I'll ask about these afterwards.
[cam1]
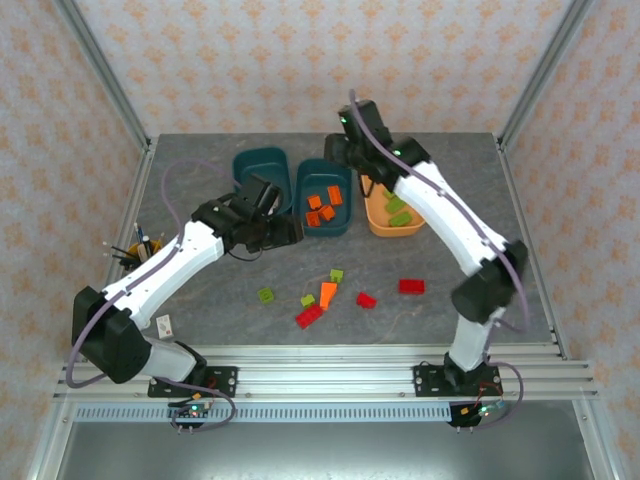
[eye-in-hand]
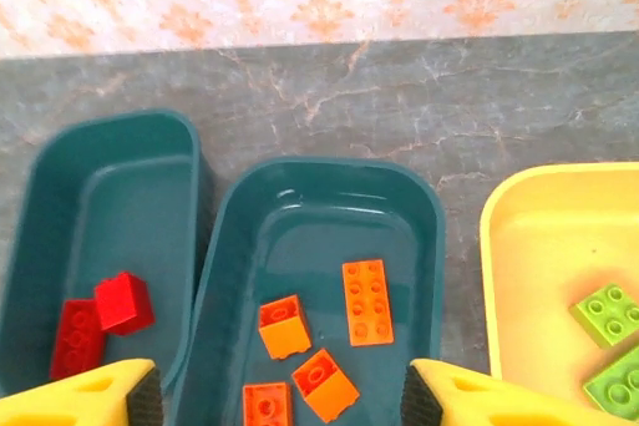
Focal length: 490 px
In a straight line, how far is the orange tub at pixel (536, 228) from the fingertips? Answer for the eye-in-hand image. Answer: 33.9 cm
